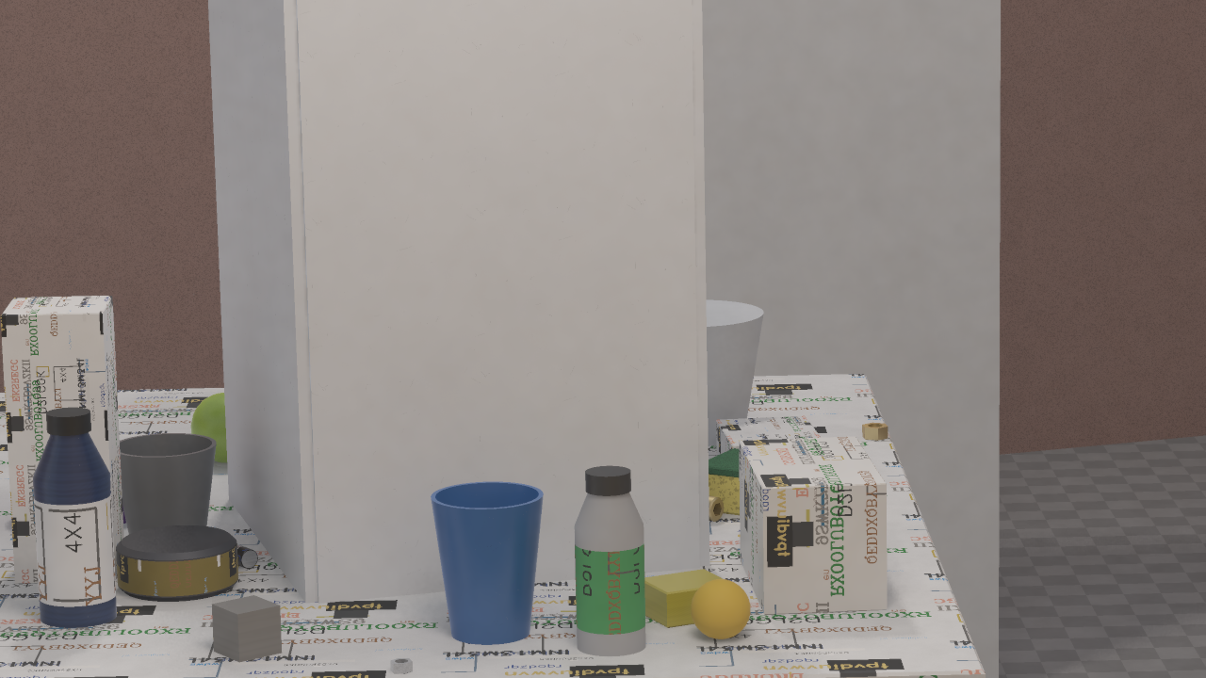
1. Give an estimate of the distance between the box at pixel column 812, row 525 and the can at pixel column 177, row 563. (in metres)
0.4 m
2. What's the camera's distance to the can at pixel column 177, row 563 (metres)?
2.5 m
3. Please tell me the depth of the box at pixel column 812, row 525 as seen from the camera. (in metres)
2.4 m
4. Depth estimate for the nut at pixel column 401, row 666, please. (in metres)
2.3 m
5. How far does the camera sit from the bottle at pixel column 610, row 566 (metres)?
2.3 m
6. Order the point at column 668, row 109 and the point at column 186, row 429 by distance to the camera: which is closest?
the point at column 668, row 109
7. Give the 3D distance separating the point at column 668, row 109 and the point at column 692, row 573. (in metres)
0.3 m
